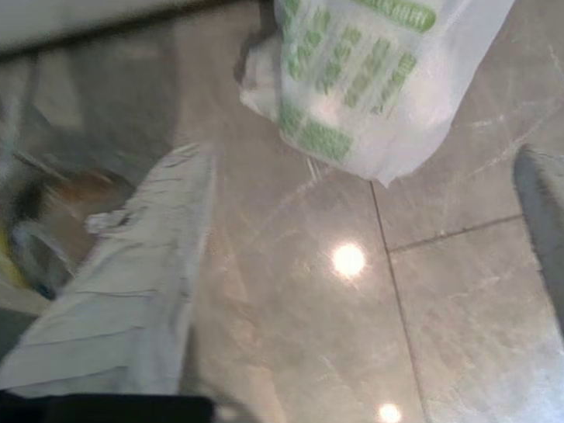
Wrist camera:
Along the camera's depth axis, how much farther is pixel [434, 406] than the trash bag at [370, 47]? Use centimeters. 26.8 centimetres
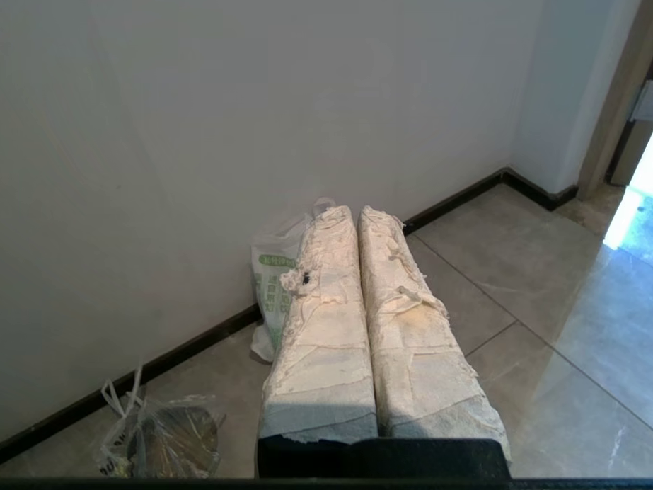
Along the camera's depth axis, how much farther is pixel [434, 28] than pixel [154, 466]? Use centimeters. 14.8 centimetres
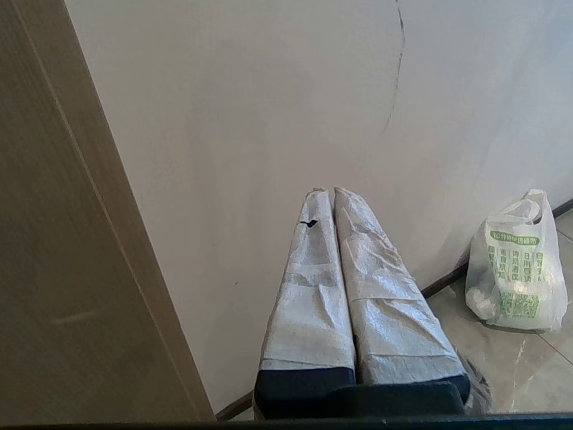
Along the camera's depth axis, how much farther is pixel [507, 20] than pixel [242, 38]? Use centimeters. 18.4 centimetres
